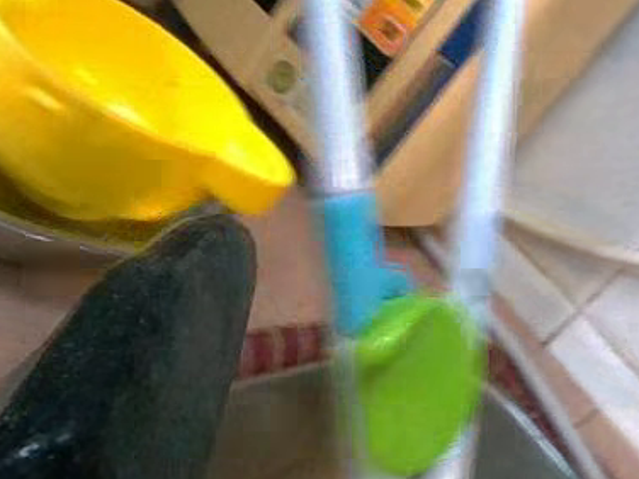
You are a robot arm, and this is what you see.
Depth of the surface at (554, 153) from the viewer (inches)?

18.7 in, roughly.

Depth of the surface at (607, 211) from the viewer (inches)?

17.8 in, roughly.

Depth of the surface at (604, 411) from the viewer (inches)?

17.7 in, roughly.

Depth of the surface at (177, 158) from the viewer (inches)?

9.1 in, roughly.

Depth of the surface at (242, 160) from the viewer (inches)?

10.4 in, roughly.

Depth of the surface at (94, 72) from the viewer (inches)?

11.5 in, roughly.

